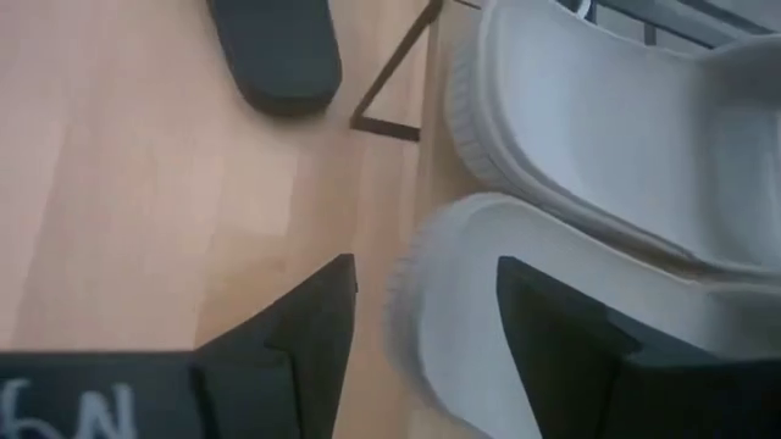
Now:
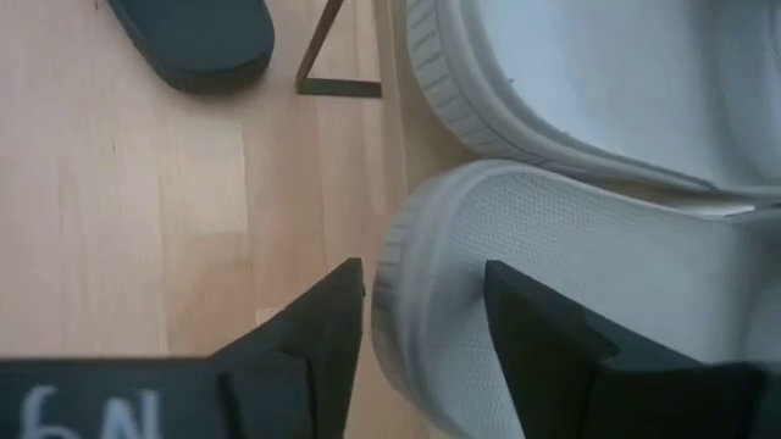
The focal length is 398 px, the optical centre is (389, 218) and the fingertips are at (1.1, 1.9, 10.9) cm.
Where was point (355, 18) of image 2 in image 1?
[410, 74]
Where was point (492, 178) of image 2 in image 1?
[496, 206]
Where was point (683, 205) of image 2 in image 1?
[663, 268]
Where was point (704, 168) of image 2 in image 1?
[687, 241]
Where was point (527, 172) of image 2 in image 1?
[524, 207]
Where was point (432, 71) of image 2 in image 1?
[459, 120]
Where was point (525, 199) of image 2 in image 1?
[522, 228]
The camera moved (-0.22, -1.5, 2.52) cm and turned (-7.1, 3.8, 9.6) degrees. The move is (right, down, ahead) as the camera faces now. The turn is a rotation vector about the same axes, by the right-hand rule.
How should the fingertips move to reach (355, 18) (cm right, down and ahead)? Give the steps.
Same point in image 1: (410, 74)
Lens distortion: small
Corrected for the turn = (410, 74) rotated by (7.1, -3.8, -9.6) degrees = (354, 16)
Shift in y = 16 - 18 = -2 px, too small to triangulate
Depth ≈ 28.0 cm
Right of the camera = (x - centre x) × depth / focal length = (355 - 389) × 28.0 / 398 = -2.4 cm
Down from the camera = (y - centre y) × depth / focal length = (18 - 218) × 28.0 / 398 = -14.1 cm
From the fingertips = (right, down, depth) - fingertips = (-2.4, -14.1, 28.0) - (1.1, 1.9, 10.9) = (-3.5, -16.0, 17.1) cm
Between the fingers? no
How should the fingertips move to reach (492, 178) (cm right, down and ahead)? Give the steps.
Same point in image 1: (496, 206)
Lens distortion: small
Corrected for the turn = (496, 206) rotated by (7.1, -3.8, -9.6) degrees = (462, 141)
Shift in y = 141 - 178 = -37 px
Pixels from centre = 141 - 218 = -77 px
Depth = (focal length × move down - pixels from centre × move ahead) / shift = (398 × (-1.5) - (-77) × 2.52) / (-37) = (-597 - (-194.04)) / (-37) = -402.96 / (-37) = 10.9 cm
Right of the camera = (x - centre x) × depth / focal length = (492 - 389) × 10.9 / 398 = 2.8 cm
Down from the camera = (y - centre y) × depth / focal length = (178 - 218) × 10.9 / 398 = -1.1 cm
From the fingertips = (right, down, depth) - fingertips = (2.8, -1.1, 10.9) - (1.1, 1.9, 10.9) = (1.7, -3.0, 0.0) cm
Between the fingers? no
